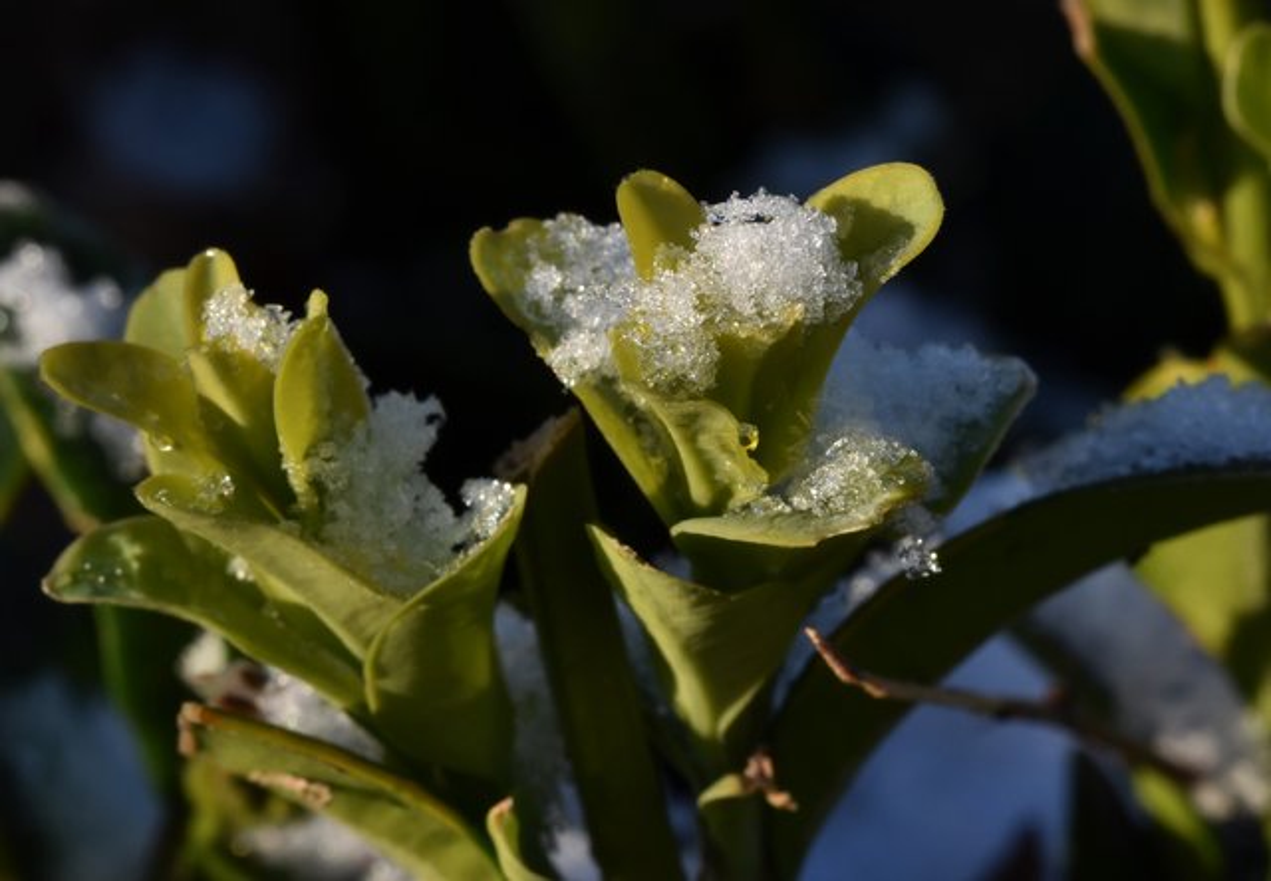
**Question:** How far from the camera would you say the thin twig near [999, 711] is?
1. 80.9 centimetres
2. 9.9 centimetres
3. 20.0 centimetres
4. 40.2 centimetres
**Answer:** 3. 20.0 centimetres

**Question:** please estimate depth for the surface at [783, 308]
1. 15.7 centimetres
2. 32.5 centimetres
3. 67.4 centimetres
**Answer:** 1. 15.7 centimetres

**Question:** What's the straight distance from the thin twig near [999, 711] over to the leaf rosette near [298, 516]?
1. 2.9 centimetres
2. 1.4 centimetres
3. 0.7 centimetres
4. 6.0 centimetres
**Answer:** 4. 6.0 centimetres

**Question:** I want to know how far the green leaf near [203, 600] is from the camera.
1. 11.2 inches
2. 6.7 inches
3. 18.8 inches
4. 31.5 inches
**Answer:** 2. 6.7 inches

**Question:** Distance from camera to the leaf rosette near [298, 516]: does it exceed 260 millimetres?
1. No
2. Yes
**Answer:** 1. No

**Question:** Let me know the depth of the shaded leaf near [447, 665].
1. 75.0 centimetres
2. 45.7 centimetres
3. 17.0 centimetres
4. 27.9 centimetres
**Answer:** 3. 17.0 centimetres

